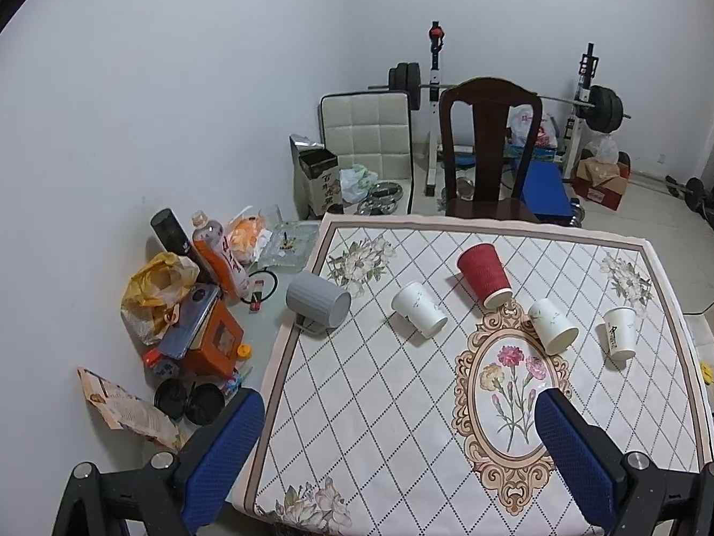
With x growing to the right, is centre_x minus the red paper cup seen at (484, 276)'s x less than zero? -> yes
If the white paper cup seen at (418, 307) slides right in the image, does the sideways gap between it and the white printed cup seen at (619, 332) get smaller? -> yes
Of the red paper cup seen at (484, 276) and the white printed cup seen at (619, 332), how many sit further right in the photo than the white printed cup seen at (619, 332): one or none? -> none
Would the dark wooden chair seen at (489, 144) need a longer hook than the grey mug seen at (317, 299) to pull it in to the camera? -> yes
